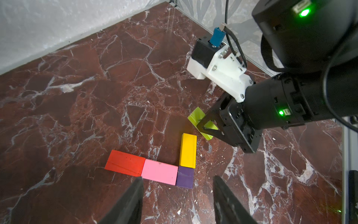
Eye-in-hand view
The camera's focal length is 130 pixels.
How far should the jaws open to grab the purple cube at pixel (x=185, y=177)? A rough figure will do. 3 cm.
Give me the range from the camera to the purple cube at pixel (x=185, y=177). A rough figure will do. 22 cm.
